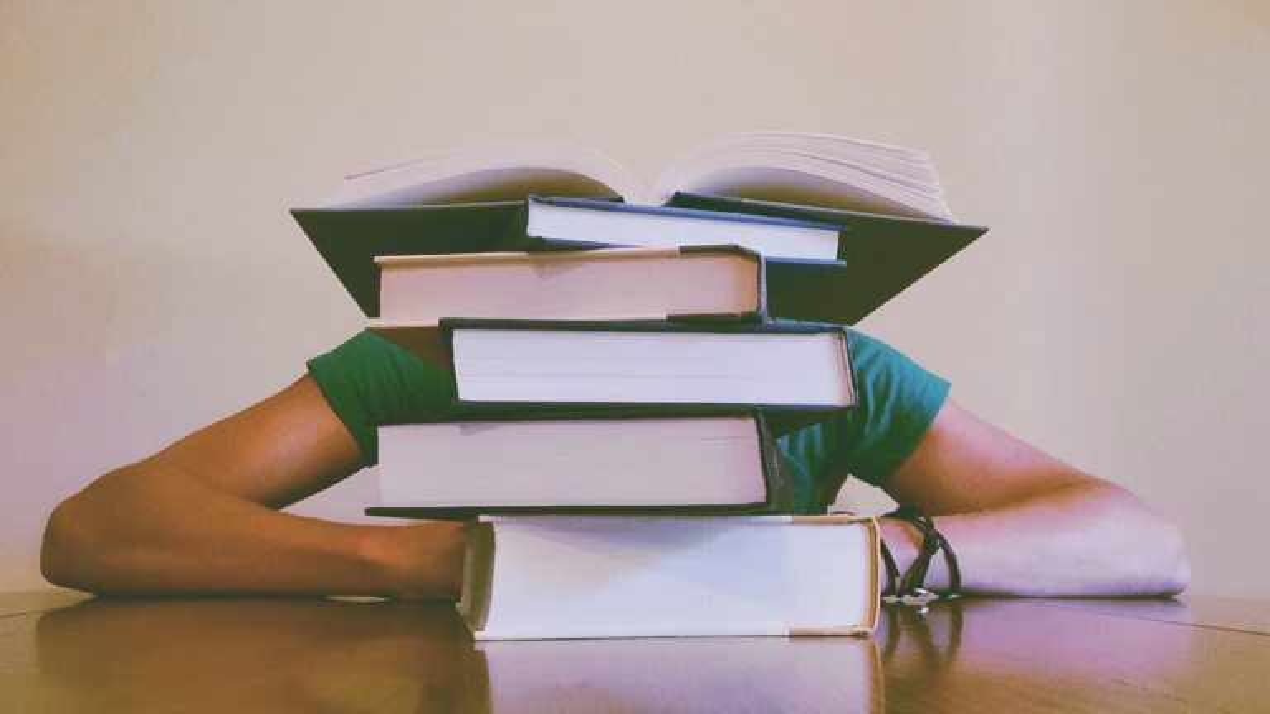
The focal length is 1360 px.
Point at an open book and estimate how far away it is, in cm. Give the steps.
Location: (688, 172)
Endpoints: (341, 182), (936, 177)
Apparent size = √((936 − 341)² + (182 − 177)²) = 595 px
True size ≈ 25.3 cm
Depth = focal length × true size ÷ apparent size = 1360 × 25.3 ÷ 595 = 57.8 cm
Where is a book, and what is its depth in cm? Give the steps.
Location: (525, 172)
Endpoints: (291, 212), (981, 232)
Apparent size = √((981 − 291)² + (232 − 212)²) = 690 px
True size ≈ 30.1 cm
Depth = focal length × true size ÷ apparent size = 1360 × 30.1 ÷ 690 = 59.3 cm
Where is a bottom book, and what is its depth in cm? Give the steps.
Location: (667, 575)
Endpoints: (465, 579), (875, 572)
Apparent size = √((875 − 465)² + (579 − 572)²) = 410 px
True size ≈ 16.7 cm
Depth = focal length × true size ÷ apparent size = 1360 × 16.7 ÷ 410 = 55.4 cm
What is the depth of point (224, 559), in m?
0.781
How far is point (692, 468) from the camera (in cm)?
54.9
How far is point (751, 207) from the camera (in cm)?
58.6
